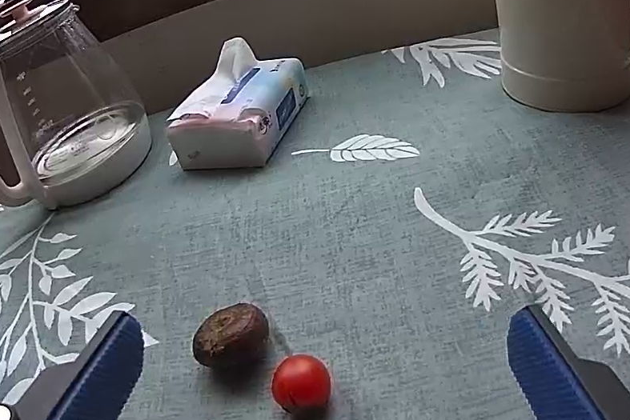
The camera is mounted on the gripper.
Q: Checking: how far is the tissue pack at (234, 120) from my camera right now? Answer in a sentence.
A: That's 15.8 inches.
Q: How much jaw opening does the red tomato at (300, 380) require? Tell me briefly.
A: roughly 1.0 inches
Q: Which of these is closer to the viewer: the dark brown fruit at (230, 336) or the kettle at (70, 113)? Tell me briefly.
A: The dark brown fruit, it seems.
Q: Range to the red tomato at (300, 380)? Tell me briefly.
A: Maybe 8.1 inches.
